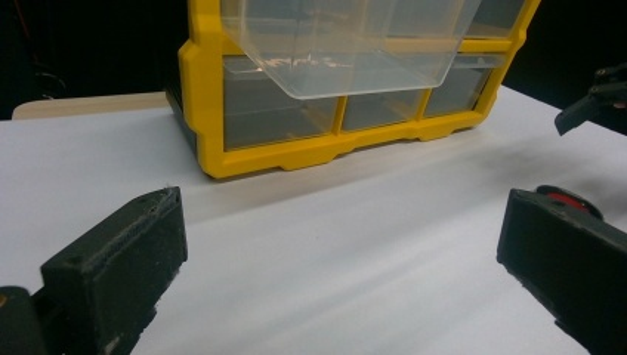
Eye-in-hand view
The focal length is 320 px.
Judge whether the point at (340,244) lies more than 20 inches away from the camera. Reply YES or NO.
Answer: NO
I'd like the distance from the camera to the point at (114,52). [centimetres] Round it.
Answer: Estimated at 135 centimetres.
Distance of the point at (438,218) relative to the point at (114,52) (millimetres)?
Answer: Just about 1534 millimetres.
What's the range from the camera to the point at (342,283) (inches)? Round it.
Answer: The depth is 9 inches.
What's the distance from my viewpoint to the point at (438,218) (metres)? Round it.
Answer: Looks like 0.29 metres.
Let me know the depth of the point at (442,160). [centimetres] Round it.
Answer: The camera is 37 centimetres from the point at (442,160).
